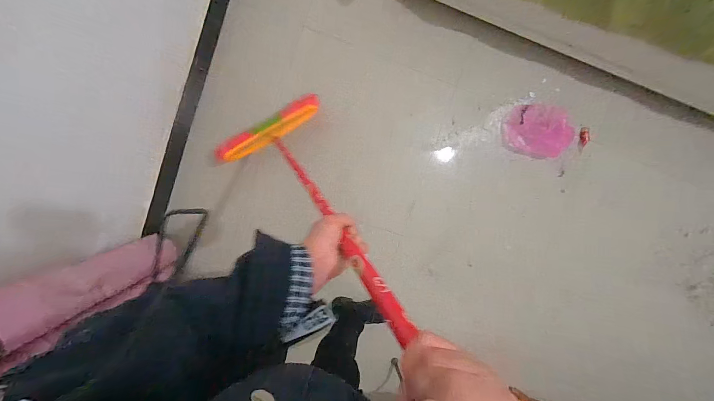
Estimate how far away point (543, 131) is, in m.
1.138
